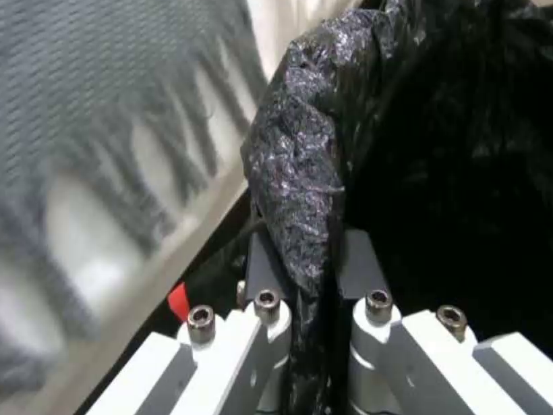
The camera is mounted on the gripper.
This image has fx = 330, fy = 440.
nearest pick (the spot at pixel [138, 164], the spot at pixel [493, 93]) = spot at pixel [493, 93]
Distance (the crinkly black bag at [301, 150], the spot at pixel [271, 38]) (mm) = 399
spatial distance the spot at pixel [11, 270] to the spot at pixel [138, 164] (mm) = 110
farther target (the spot at pixel [11, 270], the spot at pixel [271, 38]) = spot at pixel [271, 38]
depth to the crinkly black bag at [301, 150] (mm) = 111
